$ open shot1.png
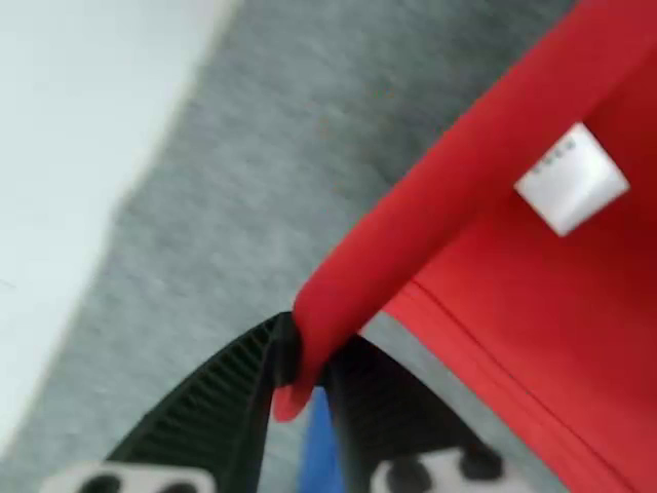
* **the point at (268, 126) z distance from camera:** 25.7 cm
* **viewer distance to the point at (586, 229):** 16.7 cm
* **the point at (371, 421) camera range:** 9.1 cm
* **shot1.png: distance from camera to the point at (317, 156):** 24.1 cm
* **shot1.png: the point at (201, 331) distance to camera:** 28.3 cm
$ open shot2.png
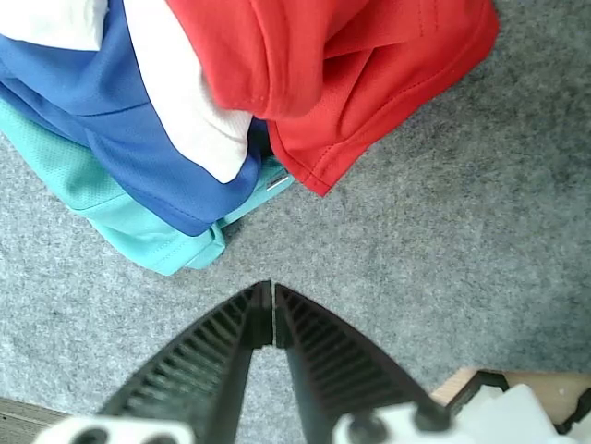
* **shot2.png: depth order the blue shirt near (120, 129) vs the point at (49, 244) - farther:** The point at (49, 244)
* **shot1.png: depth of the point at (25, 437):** 38.8 cm
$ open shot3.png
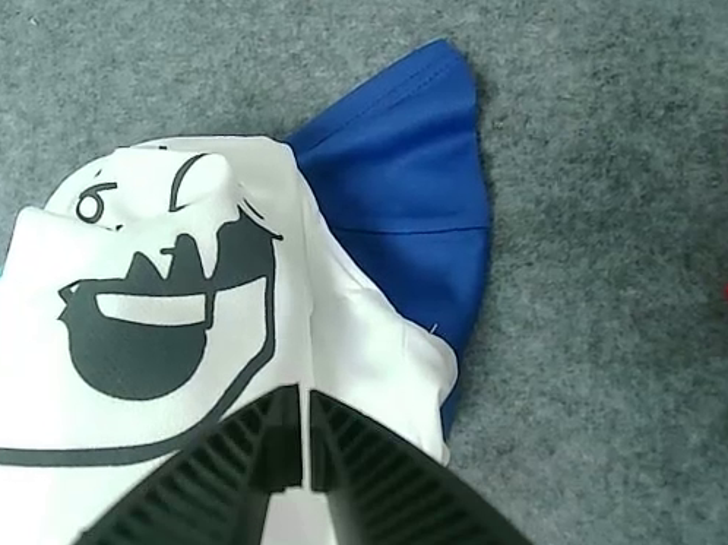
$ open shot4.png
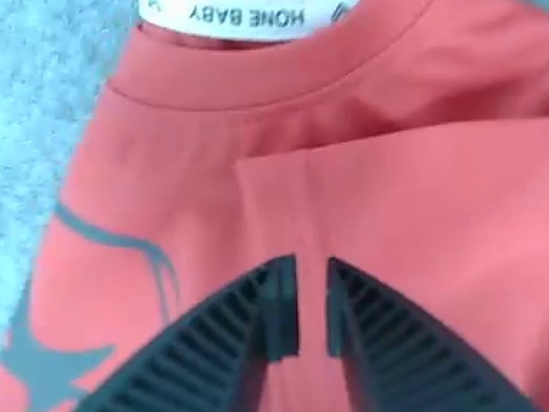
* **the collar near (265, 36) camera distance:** 15.0 cm
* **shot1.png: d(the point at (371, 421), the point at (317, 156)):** 17.2 cm
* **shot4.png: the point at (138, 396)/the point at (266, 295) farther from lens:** The point at (266, 295)
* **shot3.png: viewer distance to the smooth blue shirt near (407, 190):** 27.4 cm
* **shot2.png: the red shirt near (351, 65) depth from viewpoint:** 17.8 cm
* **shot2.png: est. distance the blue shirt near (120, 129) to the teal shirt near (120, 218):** 5.8 cm
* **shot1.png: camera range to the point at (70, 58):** 23.8 cm
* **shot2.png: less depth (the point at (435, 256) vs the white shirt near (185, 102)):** The white shirt near (185, 102)
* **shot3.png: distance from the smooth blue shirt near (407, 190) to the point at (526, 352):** 8.1 cm
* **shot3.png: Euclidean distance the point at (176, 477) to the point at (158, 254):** 10.2 cm
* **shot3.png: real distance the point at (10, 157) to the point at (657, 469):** 32.6 cm
